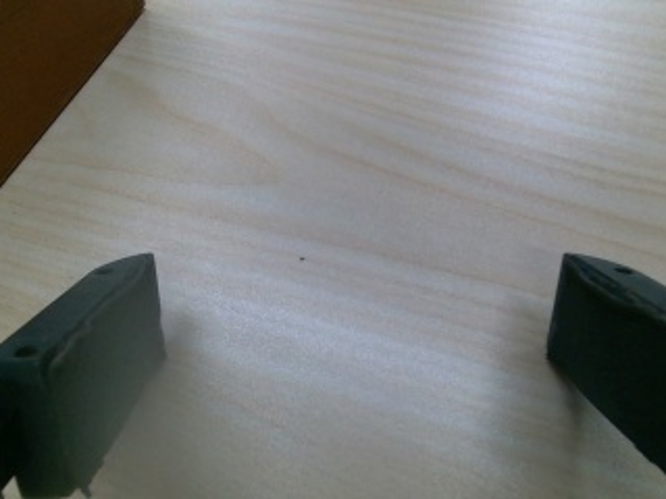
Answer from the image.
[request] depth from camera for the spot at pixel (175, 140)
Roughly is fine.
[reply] 5 in
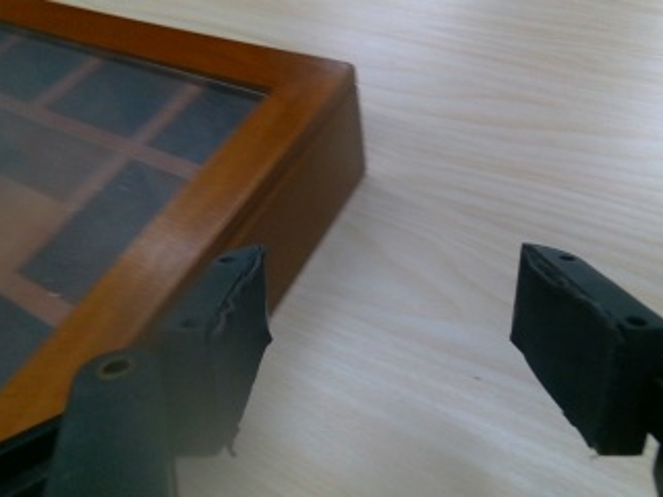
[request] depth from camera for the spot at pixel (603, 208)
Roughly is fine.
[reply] 8 in
